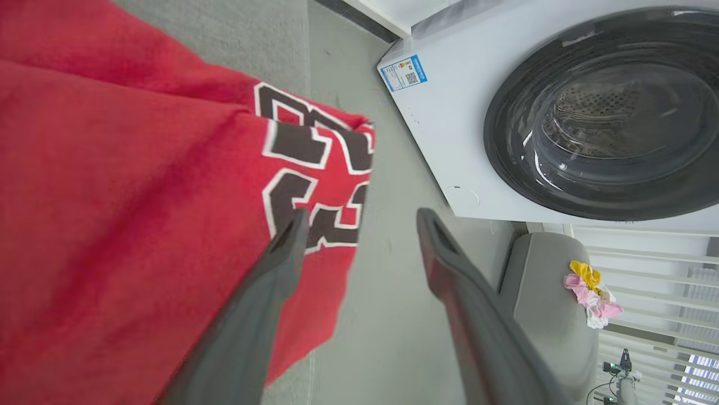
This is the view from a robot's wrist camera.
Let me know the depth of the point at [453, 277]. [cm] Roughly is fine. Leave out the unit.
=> 8
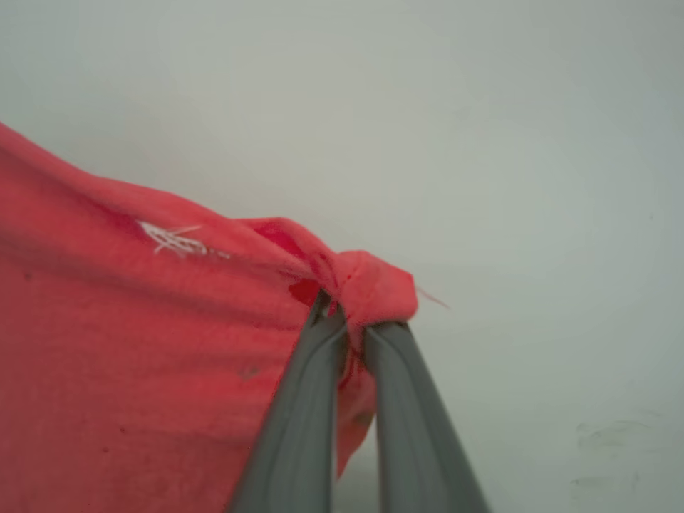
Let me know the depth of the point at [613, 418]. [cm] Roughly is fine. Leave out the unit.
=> 40
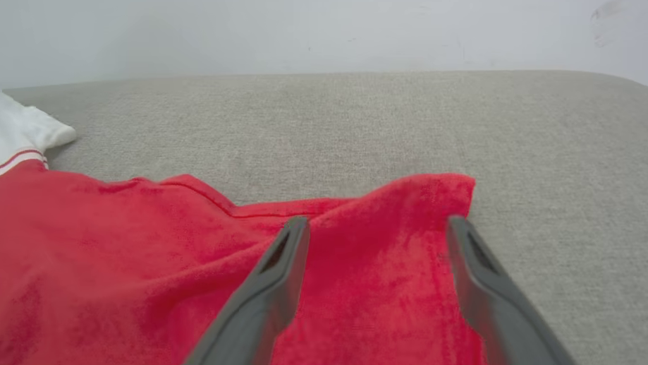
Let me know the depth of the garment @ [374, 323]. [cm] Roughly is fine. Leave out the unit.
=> 15
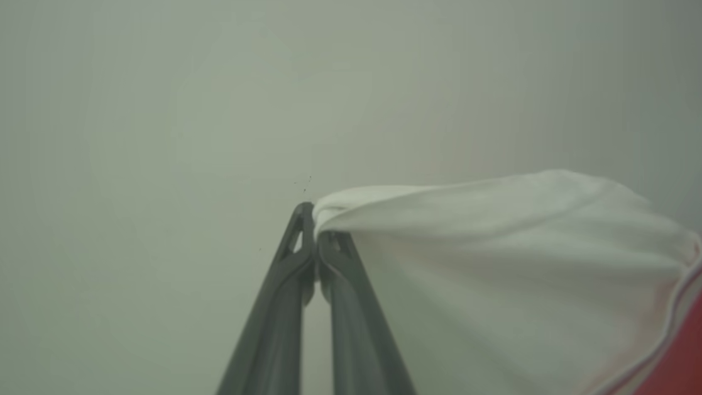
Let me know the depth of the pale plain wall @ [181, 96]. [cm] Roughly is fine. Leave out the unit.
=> 35
